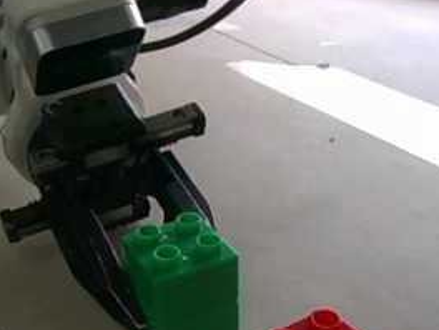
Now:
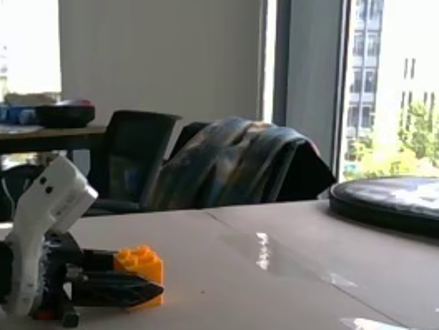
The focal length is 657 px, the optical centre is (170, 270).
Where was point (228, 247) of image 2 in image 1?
hidden
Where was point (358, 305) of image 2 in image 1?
[244, 48]
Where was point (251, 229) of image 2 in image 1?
out of view
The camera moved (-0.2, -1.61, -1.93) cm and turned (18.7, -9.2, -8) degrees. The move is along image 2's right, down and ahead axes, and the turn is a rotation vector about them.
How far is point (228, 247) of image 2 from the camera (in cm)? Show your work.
Match in image 1: hidden, so can't triangulate
Depth: about 69.7 cm
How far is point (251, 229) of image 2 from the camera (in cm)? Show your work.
Match in image 1: out of view, so can't triangulate
Depth: about 78.2 cm
